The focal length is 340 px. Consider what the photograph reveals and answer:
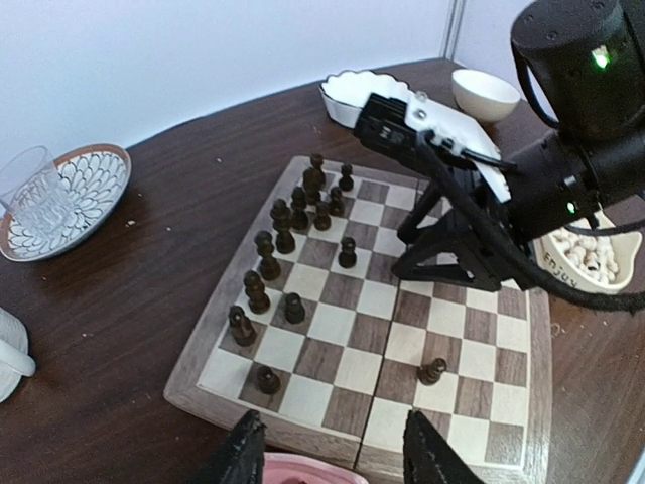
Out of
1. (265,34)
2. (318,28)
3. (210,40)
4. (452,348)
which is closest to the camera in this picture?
(452,348)

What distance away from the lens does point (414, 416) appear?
87 mm

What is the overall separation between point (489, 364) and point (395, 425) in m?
0.087

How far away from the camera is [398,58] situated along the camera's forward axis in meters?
0.675

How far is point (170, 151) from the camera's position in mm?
429

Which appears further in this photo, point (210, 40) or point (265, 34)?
point (265, 34)

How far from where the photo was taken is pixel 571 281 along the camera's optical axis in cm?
28.2

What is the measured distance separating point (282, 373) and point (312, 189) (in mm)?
170

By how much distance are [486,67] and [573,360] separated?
71.7 cm

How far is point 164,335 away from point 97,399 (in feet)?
0.285

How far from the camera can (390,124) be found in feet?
0.554

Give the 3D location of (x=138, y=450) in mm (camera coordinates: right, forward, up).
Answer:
(-149, 202, -153)

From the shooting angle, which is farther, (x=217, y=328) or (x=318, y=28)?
(x=318, y=28)

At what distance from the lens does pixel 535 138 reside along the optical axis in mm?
489

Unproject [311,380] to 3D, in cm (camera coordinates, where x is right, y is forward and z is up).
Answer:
(-1.4, 22.4, -8.9)

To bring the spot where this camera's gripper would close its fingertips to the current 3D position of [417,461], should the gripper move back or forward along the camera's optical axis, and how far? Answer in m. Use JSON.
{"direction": "back", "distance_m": 0.019}

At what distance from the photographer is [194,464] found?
0.201m

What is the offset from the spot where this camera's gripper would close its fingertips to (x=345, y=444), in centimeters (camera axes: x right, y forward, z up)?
(0.7, 10.4, -7.2)

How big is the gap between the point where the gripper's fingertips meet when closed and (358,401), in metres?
0.132

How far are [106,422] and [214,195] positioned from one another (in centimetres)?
26.6

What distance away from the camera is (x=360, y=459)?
7.49 inches

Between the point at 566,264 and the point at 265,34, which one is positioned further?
the point at 265,34

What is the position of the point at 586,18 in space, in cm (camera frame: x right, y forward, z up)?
(10.7, 9.1, 9.8)

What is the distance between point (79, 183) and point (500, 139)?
63.2 cm

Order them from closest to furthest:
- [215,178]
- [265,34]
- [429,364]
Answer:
[429,364] < [215,178] < [265,34]

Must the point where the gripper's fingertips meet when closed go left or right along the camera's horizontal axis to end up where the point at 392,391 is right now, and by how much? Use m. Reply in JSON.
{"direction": "right", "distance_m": 0.041}

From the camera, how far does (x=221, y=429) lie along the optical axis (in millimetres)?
220
